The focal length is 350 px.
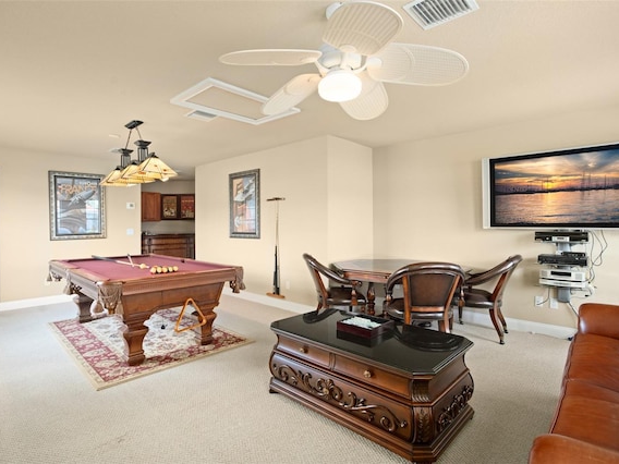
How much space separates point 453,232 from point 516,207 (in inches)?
31.3

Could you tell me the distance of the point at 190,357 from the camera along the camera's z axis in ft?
10.5

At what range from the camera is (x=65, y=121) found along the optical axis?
3881 mm

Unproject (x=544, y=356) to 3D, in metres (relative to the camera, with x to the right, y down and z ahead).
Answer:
(2.20, 1.17, 3.30)

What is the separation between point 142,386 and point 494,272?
3429mm

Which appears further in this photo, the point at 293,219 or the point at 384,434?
the point at 293,219

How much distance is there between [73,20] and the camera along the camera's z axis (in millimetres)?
1989

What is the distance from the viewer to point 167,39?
222 centimetres

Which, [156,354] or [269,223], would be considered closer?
[156,354]

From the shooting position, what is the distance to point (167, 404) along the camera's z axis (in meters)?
2.39

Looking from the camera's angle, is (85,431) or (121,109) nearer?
(85,431)

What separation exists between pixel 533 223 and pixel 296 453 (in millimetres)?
3619

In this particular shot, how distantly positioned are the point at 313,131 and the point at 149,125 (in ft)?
6.57

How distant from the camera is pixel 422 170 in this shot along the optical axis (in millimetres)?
4962

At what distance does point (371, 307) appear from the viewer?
13.6 ft

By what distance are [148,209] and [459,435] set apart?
8065 mm

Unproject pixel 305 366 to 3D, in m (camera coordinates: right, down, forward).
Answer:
(-0.03, 0.90, 2.31)

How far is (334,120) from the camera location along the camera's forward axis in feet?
13.2

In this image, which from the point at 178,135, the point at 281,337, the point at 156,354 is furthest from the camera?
the point at 178,135

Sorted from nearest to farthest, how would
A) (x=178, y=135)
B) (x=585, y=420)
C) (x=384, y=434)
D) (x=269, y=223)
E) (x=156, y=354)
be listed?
1. (x=585, y=420)
2. (x=384, y=434)
3. (x=156, y=354)
4. (x=178, y=135)
5. (x=269, y=223)

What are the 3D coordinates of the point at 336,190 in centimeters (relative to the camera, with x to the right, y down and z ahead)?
(36, -58, 481)

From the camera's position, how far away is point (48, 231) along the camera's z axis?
5.54 m

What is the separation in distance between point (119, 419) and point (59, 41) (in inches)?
97.7
